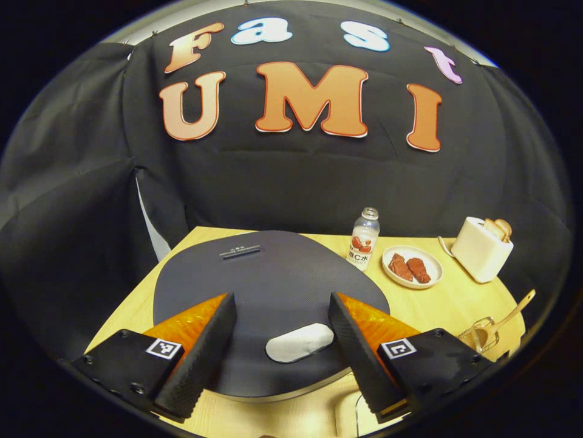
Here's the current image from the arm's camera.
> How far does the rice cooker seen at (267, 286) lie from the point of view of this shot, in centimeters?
From the lens, the rice cooker seen at (267, 286) is about 16.8 cm away.
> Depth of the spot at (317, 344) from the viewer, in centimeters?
The spot at (317, 344) has a depth from the camera of 11.0 cm.
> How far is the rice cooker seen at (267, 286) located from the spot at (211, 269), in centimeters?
Going straight from the rice cooker seen at (267, 286) to the spot at (211, 269) covers 6.6 cm.
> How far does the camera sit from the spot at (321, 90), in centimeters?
Seen from the camera, the spot at (321, 90) lies at a depth of 46.5 cm.
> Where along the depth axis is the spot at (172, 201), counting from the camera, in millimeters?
The spot at (172, 201) lies at roughly 774 mm from the camera.
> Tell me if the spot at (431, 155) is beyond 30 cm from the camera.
Yes
